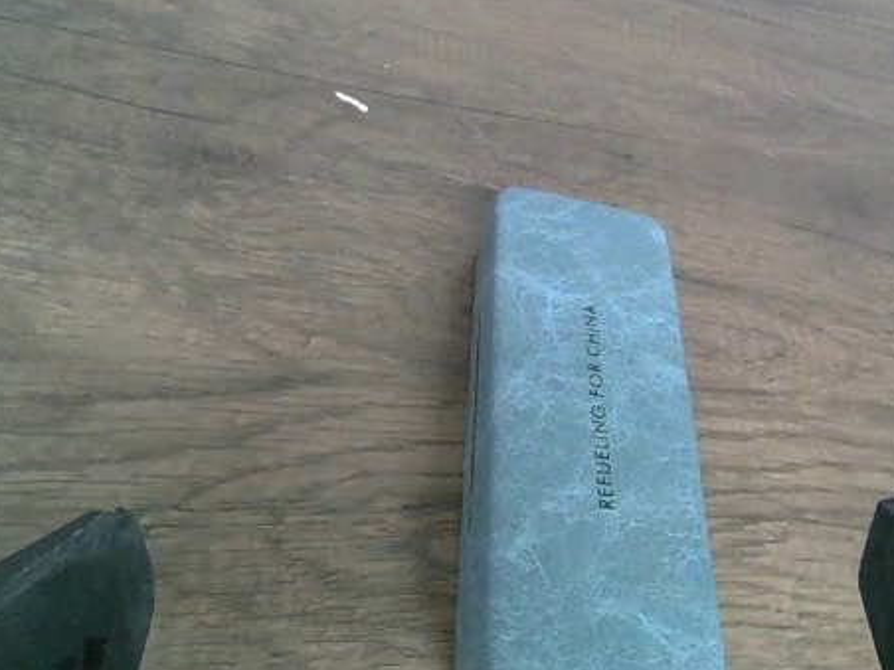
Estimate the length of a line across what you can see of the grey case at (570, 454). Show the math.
Real span: about 6.9 cm
Endpoints: (467, 449), (698, 461)
Apparent span = sqrt((698 - 467)^2 + (461 - 449)^2) = 231 px
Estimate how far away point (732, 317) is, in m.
0.317
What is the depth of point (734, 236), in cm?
34.5
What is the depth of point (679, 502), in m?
0.221
